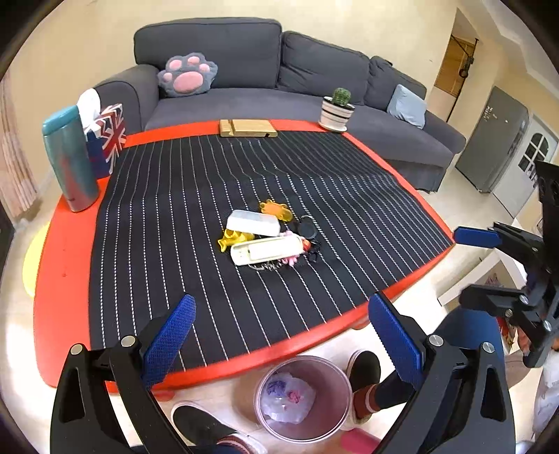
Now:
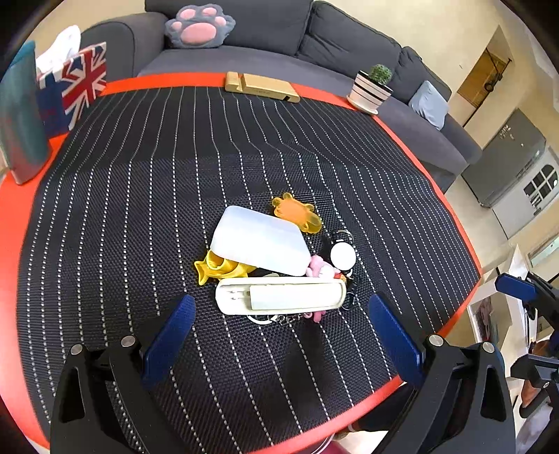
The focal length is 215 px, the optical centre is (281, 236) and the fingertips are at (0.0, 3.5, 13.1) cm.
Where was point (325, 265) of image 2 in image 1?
[293, 234]
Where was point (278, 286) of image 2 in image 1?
[264, 243]
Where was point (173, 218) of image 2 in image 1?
[202, 221]
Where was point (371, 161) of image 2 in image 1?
[336, 171]
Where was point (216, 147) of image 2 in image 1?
[221, 178]
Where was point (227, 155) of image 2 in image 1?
[230, 182]
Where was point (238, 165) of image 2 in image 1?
[237, 187]
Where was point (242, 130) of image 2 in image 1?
[237, 165]
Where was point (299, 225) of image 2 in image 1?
[277, 216]
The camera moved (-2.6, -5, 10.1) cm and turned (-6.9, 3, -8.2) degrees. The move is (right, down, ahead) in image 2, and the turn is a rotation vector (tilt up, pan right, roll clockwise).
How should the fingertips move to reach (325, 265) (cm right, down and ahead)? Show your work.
Same point in image 1: (293, 234)
Lens distortion: small
Corrected for the turn = (293, 234) rotated by (6.9, -3, 8.2) degrees = (284, 209)
Parallax in y = 209 - 265 = -56 px
Pixels from centre = 209 - 236 = -27 px
Depth = (focal length × move down - pixels from centre × move ahead) / parallax = (215 × (-5) - (-27) × 10.1) / (-56) = (-1075 - (-272.7)) / (-56) = -802.3 / (-56) = 14.3 cm
Right of the camera = (x - centre x) × depth / focal length = (325 - 281) × 14.3 / 215 = 2.9 cm
Down from the camera = (y - centre y) × depth / focal length = (265 - 236) × 14.3 / 215 = 1.9 cm
From the fingertips = (right, down, depth) - fingertips = (2.9, 1.9, 14.3) - (0.0, 3.5, 13.1) = (2.9, -1.6, 1.2) cm
Between the fingers? no
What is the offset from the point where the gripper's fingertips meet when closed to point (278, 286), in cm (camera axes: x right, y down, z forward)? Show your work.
Same point in image 1: (264, 243)
Lens distortion: small
Corrected for the turn = (264, 243) rotated by (6.9, -3, 8.2) degrees = (254, 214)
Parallax in y = 214 - 286 = -72 px
Pixels from centre = 214 - 236 = -22 px
Depth = (focal length × move down - pixels from centre × move ahead) / parallax = (215 × (-5) - (-22) × 10.1) / (-72) = (-1075 - (-222.2)) / (-72) = -852.8 / (-72) = 11.8 cm
Right of the camera = (x - centre x) × depth / focal length = (278 - 281) × 11.8 / 215 = -0.2 cm
Down from the camera = (y - centre y) × depth / focal length = (286 - 236) × 11.8 / 215 = 2.7 cm
From the fingertips = (right, down, depth) - fingertips = (-0.2, 2.7, 11.8) - (0.0, 3.5, 13.1) = (-0.2, -0.8, -1.3) cm
Between the fingers? yes
